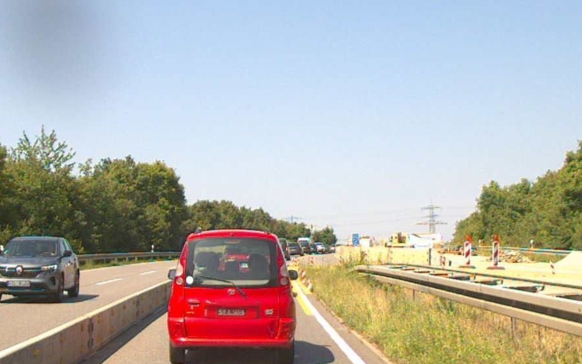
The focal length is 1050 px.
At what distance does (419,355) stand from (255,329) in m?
2.15

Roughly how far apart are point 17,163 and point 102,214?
48.1 ft

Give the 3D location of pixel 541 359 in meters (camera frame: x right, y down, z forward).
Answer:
(2.38, 1.61, 10.08)

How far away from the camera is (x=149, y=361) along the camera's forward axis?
13.5m

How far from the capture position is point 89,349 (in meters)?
13.3

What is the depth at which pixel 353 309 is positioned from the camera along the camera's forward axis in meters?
21.3

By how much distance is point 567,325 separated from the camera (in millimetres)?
9691

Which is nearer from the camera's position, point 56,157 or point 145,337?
point 145,337

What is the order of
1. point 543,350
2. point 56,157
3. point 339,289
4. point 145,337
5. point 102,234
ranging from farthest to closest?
point 102,234 > point 56,157 > point 339,289 > point 145,337 > point 543,350

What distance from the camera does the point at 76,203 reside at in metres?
75.8

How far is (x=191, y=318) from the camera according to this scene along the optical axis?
41.7ft

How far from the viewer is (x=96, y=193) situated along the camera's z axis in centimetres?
7803

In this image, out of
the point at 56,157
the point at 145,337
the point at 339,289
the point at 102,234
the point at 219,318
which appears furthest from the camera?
the point at 102,234

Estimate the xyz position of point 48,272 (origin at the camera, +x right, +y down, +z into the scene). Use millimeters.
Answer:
(-6279, 2219, 27038)

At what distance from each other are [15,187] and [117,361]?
48.1m

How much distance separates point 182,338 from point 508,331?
3891 mm

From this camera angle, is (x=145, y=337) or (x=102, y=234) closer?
(x=145, y=337)

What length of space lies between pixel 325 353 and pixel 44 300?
45.7 feet

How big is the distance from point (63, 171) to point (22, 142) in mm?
2977

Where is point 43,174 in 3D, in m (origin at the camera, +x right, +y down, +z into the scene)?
(-14.66, -0.44, 61.90)

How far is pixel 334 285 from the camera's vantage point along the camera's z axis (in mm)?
27880

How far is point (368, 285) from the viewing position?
25979 mm
